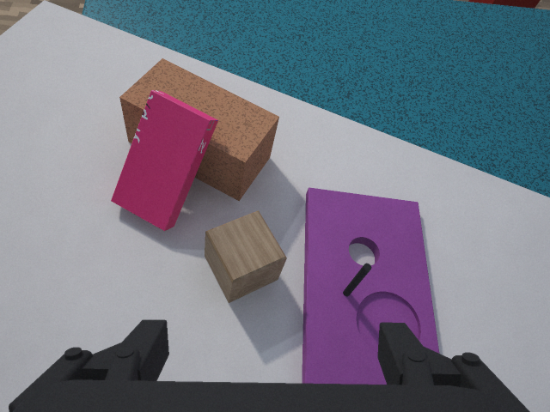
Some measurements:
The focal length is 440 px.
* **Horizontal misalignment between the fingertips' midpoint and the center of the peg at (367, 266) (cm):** 8.4
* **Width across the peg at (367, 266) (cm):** 0.4
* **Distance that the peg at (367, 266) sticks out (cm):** 4.0
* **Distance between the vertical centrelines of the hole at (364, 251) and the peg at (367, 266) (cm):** 3.3
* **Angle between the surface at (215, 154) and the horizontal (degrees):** 90
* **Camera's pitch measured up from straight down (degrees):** 33
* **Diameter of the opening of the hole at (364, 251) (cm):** 2.1
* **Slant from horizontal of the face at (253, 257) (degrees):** 0
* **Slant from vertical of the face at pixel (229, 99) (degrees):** 90
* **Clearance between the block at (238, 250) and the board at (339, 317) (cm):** 1.7
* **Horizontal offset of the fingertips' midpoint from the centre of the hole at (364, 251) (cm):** 11.6
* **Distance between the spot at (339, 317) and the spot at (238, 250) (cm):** 7.4
